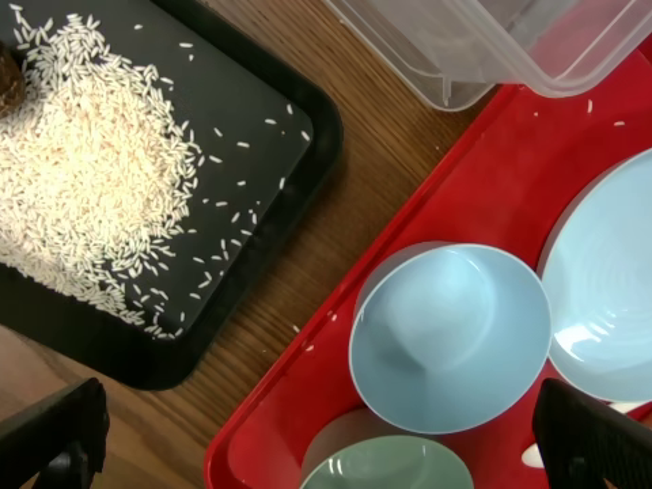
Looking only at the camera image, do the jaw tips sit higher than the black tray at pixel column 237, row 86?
no
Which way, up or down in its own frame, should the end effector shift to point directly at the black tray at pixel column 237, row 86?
up
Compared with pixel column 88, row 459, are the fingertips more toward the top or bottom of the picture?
top
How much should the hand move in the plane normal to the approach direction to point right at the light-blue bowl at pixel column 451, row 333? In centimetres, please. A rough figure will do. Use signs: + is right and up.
[9, -11]
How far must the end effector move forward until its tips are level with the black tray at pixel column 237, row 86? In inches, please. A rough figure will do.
7
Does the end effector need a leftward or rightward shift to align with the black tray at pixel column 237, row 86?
left
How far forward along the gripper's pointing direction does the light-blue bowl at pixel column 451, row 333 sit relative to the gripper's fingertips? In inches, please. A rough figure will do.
7
